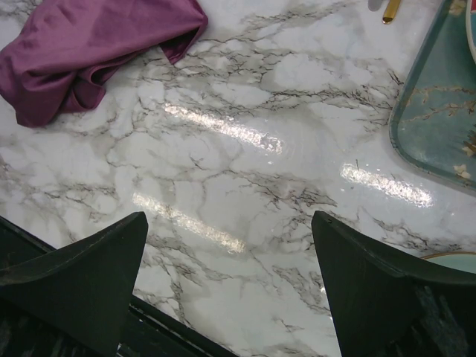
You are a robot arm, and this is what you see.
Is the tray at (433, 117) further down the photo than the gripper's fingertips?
no
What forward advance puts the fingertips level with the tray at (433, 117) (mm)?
154mm
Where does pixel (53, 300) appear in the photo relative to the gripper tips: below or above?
below
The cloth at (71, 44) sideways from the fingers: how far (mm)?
left: 205mm
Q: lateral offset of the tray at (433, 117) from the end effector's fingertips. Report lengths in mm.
right: 203mm
